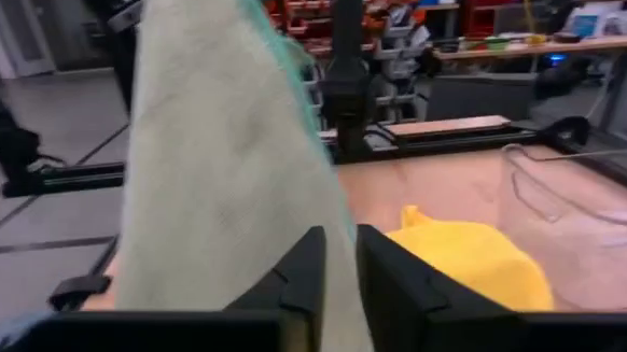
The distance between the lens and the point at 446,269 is 335 mm.
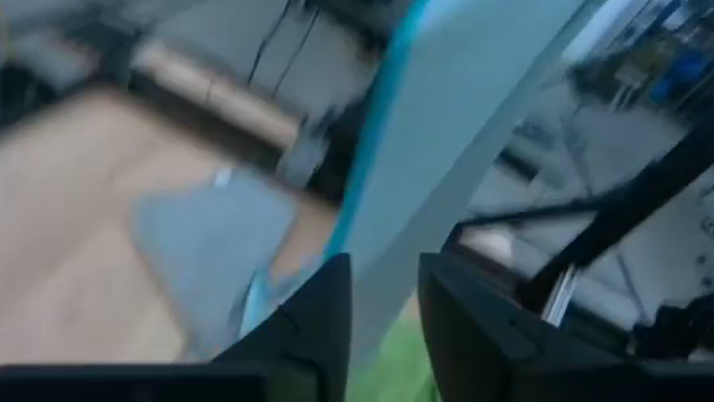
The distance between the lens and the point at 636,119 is 3937 mm.
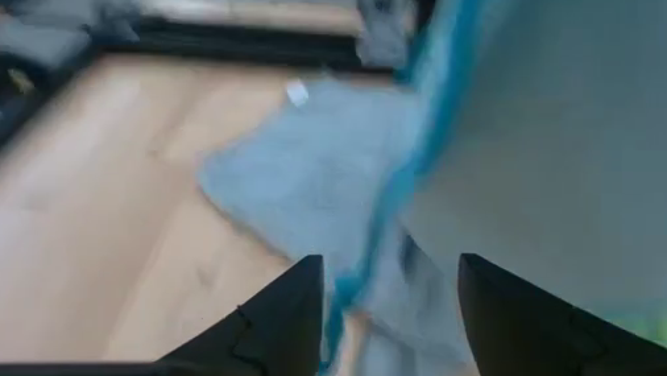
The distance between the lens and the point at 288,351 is 69 mm.
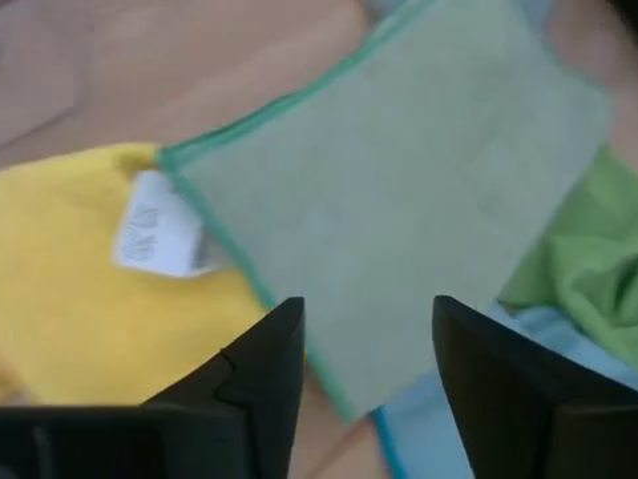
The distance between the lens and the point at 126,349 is 222 mm.
